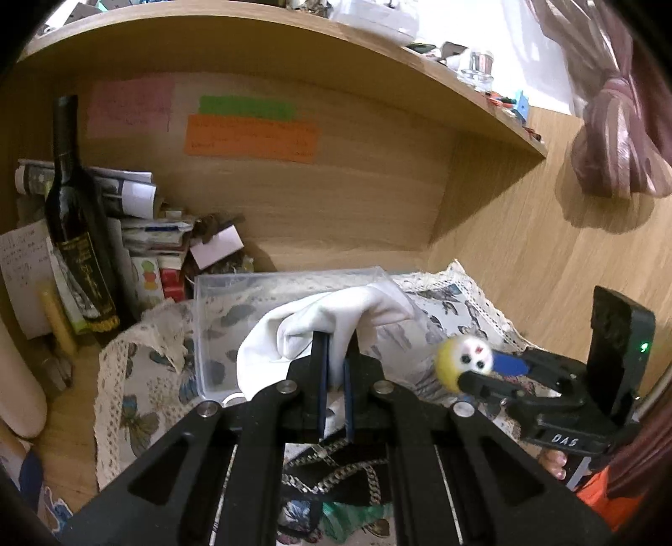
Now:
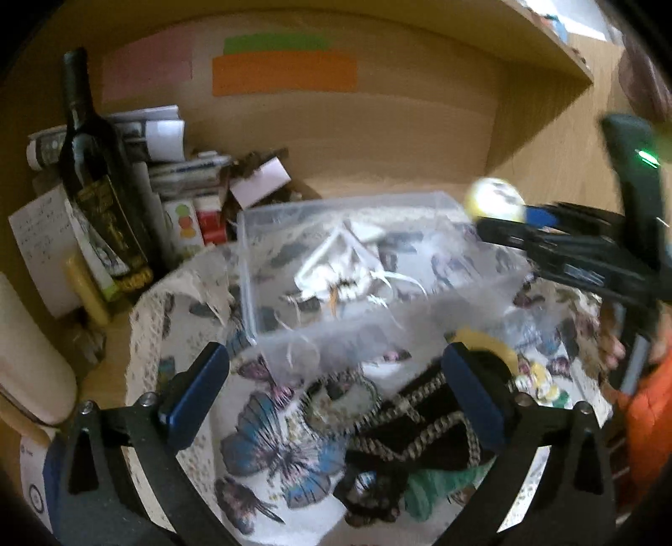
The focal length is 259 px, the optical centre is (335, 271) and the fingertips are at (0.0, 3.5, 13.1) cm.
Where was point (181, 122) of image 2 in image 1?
[154, 187]
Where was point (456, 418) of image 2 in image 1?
[360, 466]
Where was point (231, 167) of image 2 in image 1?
[192, 229]
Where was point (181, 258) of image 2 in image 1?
[143, 307]
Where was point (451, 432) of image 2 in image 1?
[355, 476]
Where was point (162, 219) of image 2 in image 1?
[129, 269]
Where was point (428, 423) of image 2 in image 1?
[337, 468]
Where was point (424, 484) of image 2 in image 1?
[337, 513]
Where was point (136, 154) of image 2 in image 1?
[111, 208]
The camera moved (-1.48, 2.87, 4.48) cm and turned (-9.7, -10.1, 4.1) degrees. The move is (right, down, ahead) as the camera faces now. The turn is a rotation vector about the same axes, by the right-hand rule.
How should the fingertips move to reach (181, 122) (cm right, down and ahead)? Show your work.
In image 1: (154, 187)
Lens distortion: too large to triangulate
Depth by eye ~ 18.4 cm
Right of the camera ~ -14.8 cm
Down from the camera ~ -14.4 cm
Offset = (right, down, depth) - fingertips = (-14.8, -14.4, 18.4) - (0.0, 3.5, 13.1) = (-14.8, -17.9, 5.3) cm
If I closed now, would that point be between the fingertips? no
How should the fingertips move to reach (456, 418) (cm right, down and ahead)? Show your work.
In image 1: (360, 466)
Lens distortion: too large to triangulate
Depth by eye ~ 12.0 cm
Right of the camera ~ 7.0 cm
Down from the camera ~ 8.5 cm
Offset = (right, down, depth) - fingertips = (7.0, 8.5, 12.0) - (0.0, 3.5, 13.1) = (7.0, 5.0, -1.1) cm
If I closed now, would that point be between the fingertips? no
